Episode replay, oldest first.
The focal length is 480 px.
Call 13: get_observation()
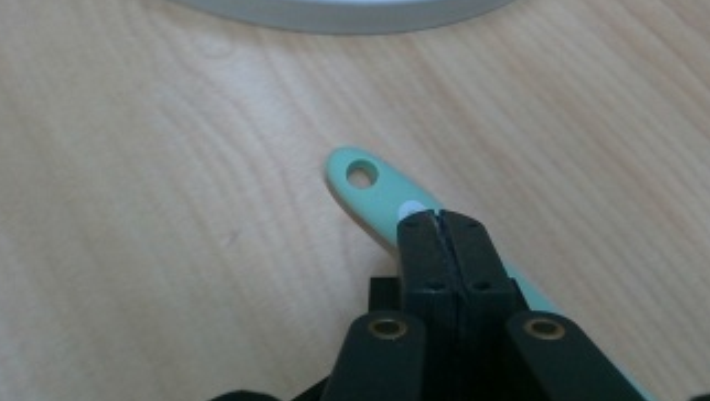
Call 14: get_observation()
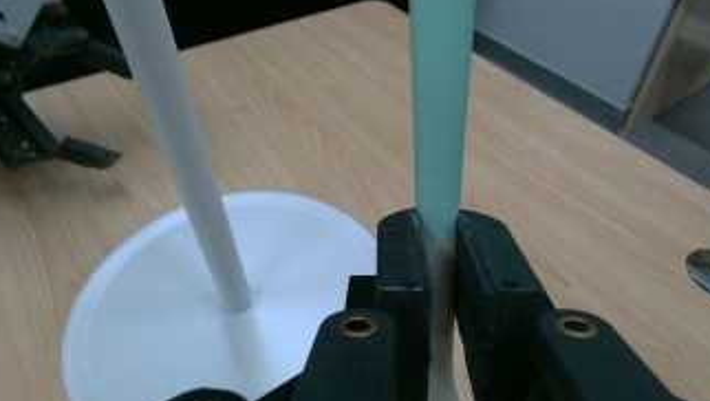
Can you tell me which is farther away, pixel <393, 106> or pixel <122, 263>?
pixel <393, 106>
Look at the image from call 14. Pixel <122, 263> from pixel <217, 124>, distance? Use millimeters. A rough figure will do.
roughly 176 mm
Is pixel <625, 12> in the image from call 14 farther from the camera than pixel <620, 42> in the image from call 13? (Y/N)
Y
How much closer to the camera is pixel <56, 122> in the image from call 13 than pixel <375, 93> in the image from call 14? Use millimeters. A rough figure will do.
393 mm
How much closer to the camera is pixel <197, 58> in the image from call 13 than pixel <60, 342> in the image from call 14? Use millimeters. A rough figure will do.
182 mm
